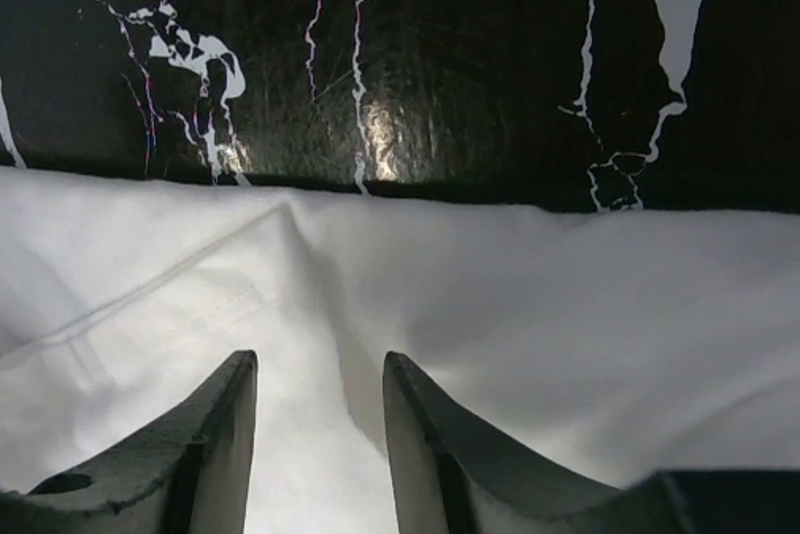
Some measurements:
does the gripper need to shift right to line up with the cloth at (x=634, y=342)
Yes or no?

yes

